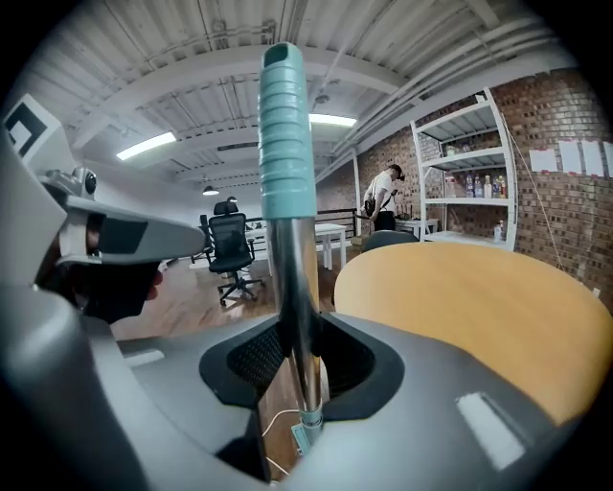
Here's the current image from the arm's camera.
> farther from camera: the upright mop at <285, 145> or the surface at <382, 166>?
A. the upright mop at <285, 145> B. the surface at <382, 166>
B
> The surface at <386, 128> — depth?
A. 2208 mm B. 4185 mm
A
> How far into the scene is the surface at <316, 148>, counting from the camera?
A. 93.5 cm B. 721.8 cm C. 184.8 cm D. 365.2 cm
D
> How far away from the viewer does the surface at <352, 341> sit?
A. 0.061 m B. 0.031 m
A
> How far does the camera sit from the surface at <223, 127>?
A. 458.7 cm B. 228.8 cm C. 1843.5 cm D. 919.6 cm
B
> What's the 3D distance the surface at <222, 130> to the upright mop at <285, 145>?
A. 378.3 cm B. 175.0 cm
A
